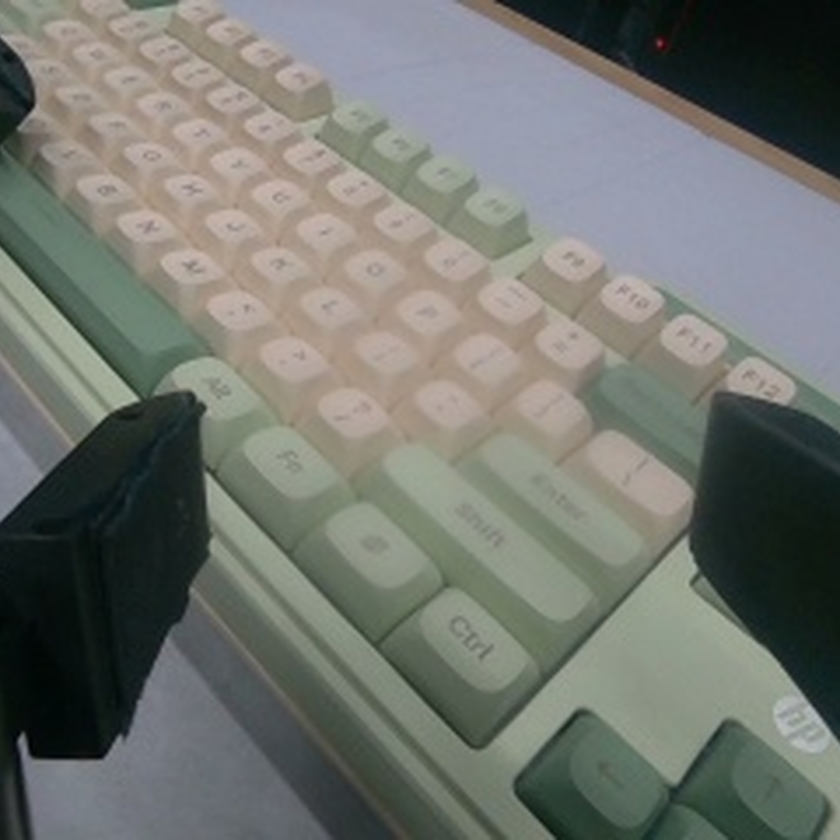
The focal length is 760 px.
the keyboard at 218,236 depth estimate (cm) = 18.8
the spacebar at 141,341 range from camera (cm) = 15.9
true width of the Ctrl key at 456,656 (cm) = 2.2
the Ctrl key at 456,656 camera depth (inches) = 4.9
